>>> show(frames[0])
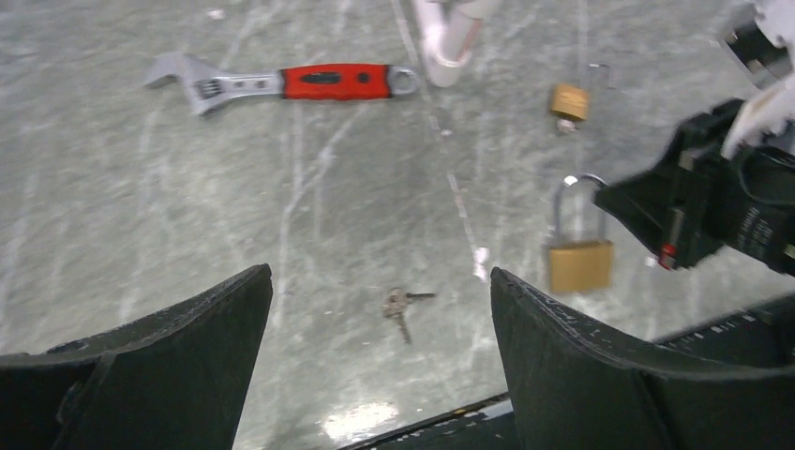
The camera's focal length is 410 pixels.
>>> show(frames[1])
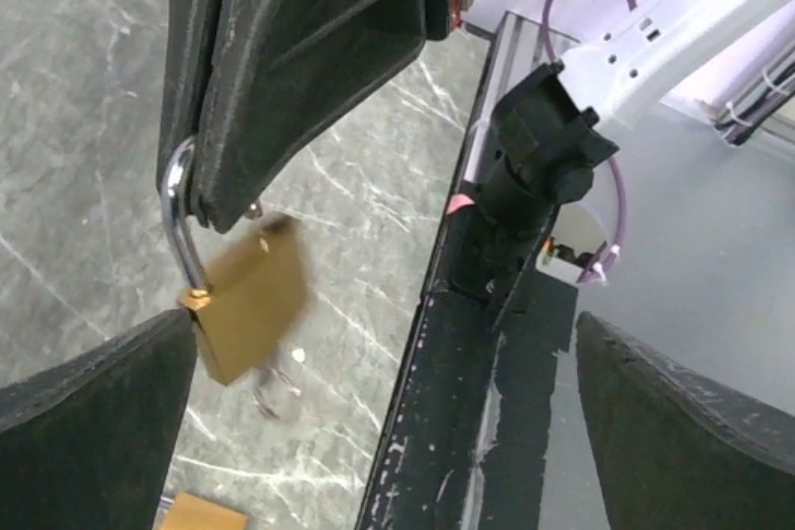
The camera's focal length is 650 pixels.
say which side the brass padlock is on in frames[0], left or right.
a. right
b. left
a
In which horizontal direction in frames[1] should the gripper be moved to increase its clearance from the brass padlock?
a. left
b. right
b
